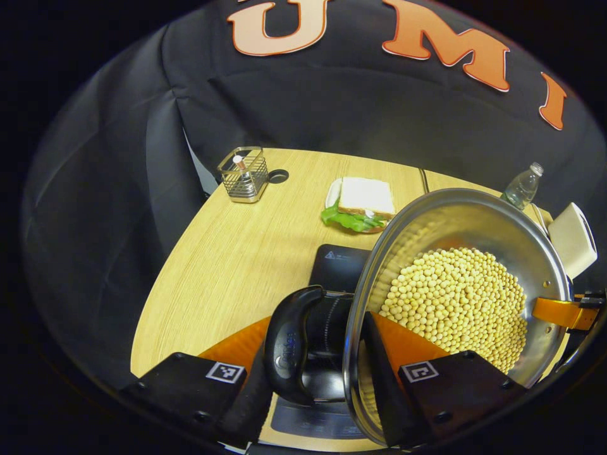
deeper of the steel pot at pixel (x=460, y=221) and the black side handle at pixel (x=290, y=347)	the steel pot
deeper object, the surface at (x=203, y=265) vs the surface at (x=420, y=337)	the surface at (x=203, y=265)
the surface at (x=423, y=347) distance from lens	7.6 centimetres
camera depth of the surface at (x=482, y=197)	14.7 centimetres
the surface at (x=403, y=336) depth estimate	9.3 centimetres
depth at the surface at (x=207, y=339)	21.4 centimetres
